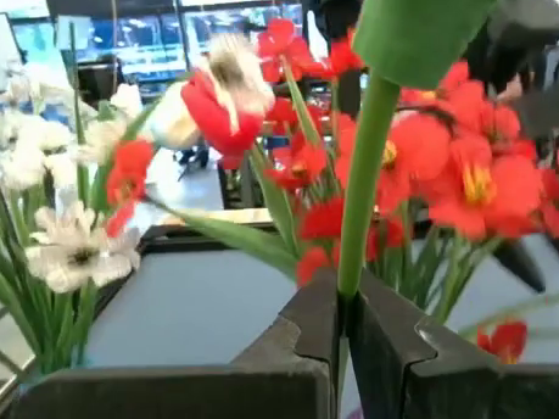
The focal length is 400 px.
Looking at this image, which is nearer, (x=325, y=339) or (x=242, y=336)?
(x=325, y=339)

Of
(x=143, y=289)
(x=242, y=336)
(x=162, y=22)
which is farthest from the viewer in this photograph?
(x=162, y=22)

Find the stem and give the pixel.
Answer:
[374,177]

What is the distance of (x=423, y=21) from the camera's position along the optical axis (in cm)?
5.9

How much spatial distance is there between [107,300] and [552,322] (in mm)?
598

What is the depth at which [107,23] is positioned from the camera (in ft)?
12.027

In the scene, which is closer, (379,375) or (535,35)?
(379,375)

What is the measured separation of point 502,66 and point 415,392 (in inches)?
12.92

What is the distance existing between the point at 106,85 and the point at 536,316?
3966mm

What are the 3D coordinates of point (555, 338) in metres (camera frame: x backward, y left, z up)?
(-0.427, -0.318, -0.148)

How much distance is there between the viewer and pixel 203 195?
3.242 metres

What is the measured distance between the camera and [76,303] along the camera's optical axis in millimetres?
244

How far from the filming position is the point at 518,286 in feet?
1.718

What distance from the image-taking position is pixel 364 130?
2.80 inches

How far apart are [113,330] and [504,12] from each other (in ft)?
1.800

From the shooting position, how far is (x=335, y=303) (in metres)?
0.080

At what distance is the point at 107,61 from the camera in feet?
12.149

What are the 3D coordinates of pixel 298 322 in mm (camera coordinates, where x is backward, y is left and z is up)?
(-71, -4, -21)
